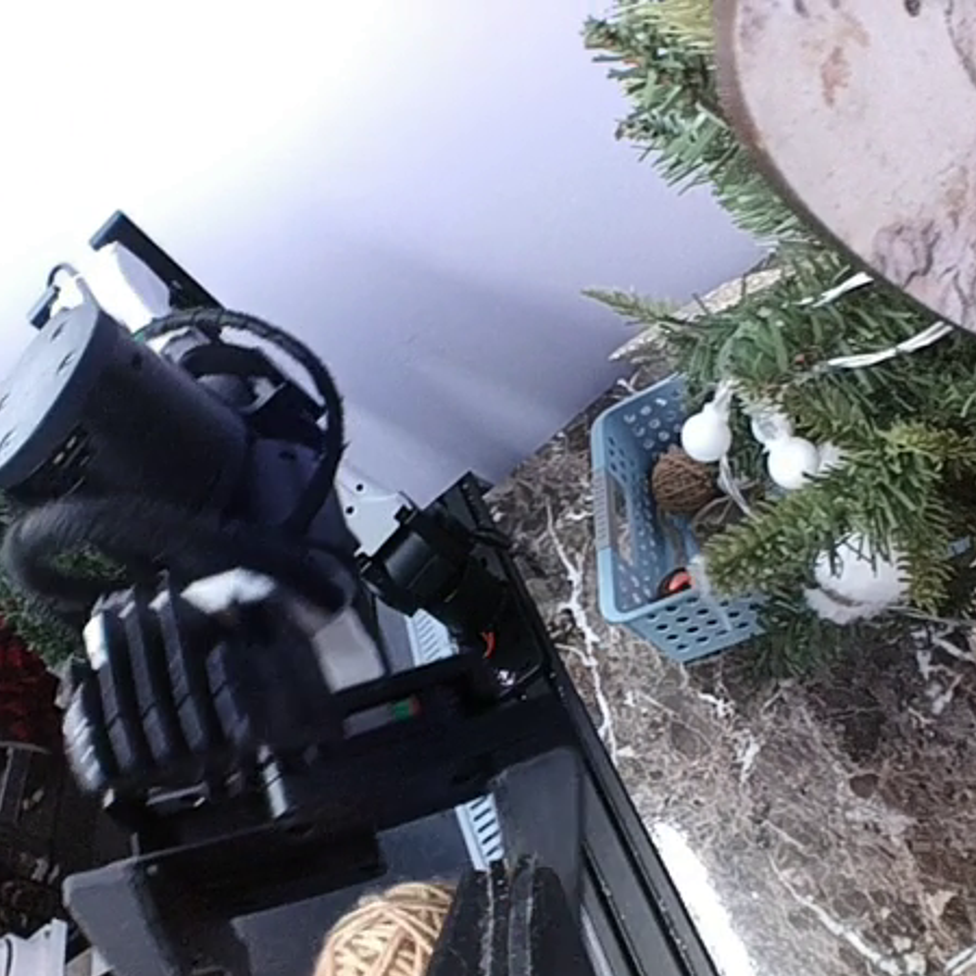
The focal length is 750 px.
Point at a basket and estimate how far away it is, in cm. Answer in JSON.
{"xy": [644, 542], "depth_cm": 55.4}
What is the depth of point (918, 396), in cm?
18.2
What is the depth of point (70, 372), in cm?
15.4
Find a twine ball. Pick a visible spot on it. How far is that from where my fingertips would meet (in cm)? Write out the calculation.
Where the fingertips would meet: pixel (508, 897), depth: about 9.4 cm
Twine ball: pixel (683, 481), depth: about 54.9 cm
Ahead = object depth - fingertip depth = 54.9 - 9.4 = 45.5 cm
Right of the fingertips: about 13.3 cm
Down from the fingertips: about -8.1 cm
Total distance = sqrt(ahead^2 + right^2 + down^2) = sqrt(45.5^2 + 13.3^2 + (-8.1)^2) = 48.1 cm
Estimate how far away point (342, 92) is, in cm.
58.6
